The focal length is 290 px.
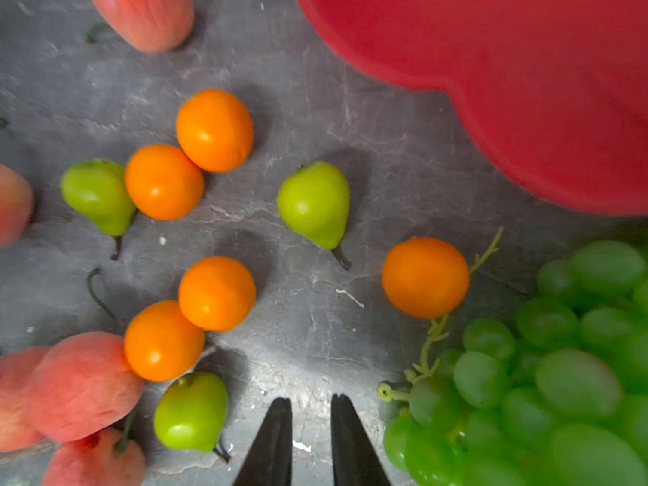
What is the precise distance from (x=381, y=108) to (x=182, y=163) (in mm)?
95

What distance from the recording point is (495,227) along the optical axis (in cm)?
13.7

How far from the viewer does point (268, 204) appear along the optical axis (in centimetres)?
14.5

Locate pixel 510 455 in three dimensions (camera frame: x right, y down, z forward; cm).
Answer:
(5.9, 6.4, 9.5)

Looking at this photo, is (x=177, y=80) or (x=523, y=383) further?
(x=177, y=80)

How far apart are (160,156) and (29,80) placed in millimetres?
111

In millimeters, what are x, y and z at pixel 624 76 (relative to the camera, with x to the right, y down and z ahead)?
(123, -64, 126)

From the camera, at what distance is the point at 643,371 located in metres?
0.09

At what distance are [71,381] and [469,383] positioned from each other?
157mm

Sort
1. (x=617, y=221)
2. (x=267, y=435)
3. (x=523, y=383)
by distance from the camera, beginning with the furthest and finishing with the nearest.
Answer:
(x=617, y=221) → (x=523, y=383) → (x=267, y=435)

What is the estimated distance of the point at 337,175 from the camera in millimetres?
117

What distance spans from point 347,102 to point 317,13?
52 millimetres

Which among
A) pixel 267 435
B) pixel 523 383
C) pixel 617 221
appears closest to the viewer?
pixel 267 435

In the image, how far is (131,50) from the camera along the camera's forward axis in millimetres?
150

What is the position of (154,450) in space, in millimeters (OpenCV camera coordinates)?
(-90, 103, 148)

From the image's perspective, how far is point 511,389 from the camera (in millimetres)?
109

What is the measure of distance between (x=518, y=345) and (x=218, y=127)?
0.486 ft

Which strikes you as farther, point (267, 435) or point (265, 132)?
point (265, 132)

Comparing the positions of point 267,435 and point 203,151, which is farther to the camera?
point 203,151

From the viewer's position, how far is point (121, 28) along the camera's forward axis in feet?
0.40

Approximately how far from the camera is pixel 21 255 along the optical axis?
154 millimetres

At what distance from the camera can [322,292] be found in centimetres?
14.3

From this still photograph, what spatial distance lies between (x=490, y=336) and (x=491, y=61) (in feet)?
0.37
